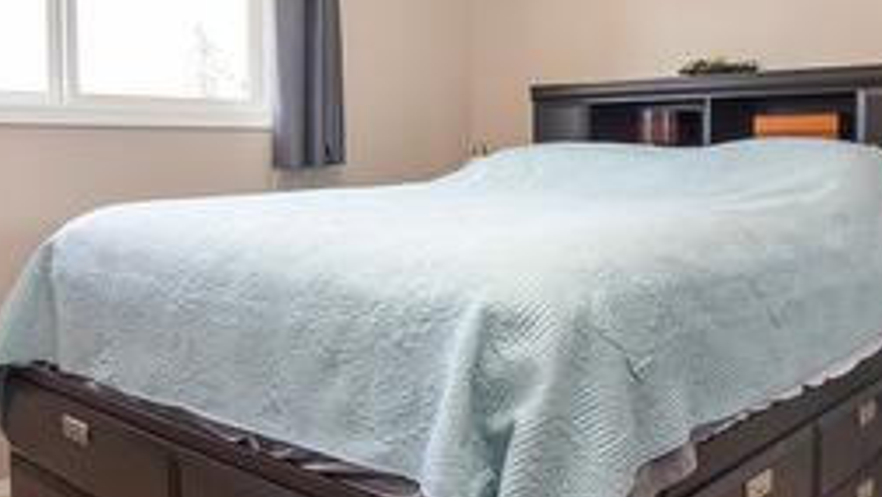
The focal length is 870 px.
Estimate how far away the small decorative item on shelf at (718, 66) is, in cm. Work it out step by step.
Edge pixels: (676, 71), (761, 67)
Real span ≈ 30.8 cm
Span in the image = √((761 - 676)² + (71 - 67)²) = 85 px
Distance = focal length · real span / span in the image = 870 · 30.8 / 85 = 315.2 cm
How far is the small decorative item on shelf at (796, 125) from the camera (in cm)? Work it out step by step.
Edge pixels: (751, 125), (842, 125)
Real span ≈ 30.0 cm
Span in the image = 842 - 751 = 91 px
Distance = focal length · real span / span in the image = 870 · 30.0 / 91 = 286.8 cm
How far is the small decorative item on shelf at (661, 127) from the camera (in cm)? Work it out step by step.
Edge pixels: (638, 127), (686, 127)
Real span ≈ 17.9 cm
Span in the image = 686 - 638 = 48 px
Distance = focal length · real span / span in the image = 870 · 17.9 / 48 = 324.4 cm
